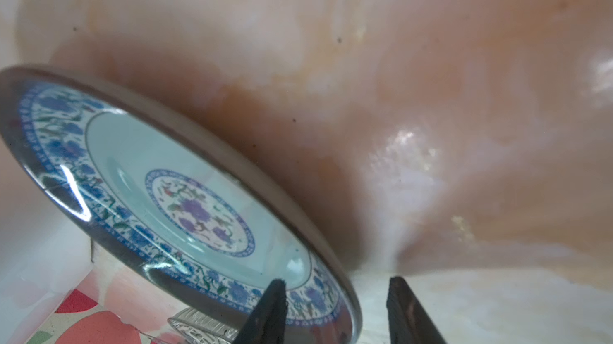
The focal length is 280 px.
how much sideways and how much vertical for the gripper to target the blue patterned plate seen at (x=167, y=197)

Left 0.072 metres, then up 0.013 metres.

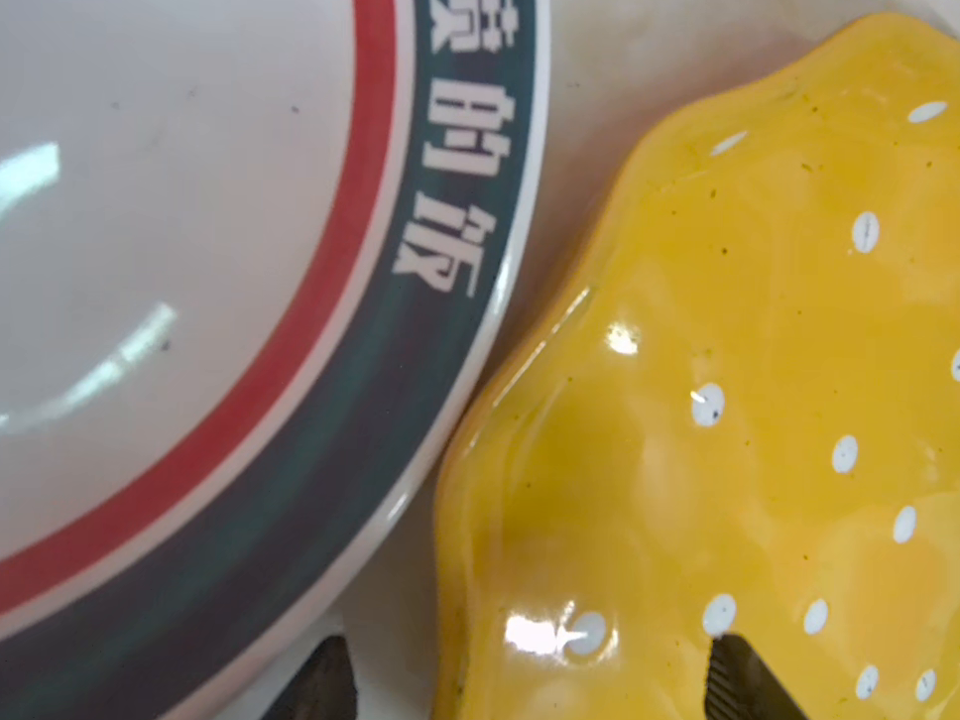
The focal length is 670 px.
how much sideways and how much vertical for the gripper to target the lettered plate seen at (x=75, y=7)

Left 0.056 metres, then up 0.080 metres.

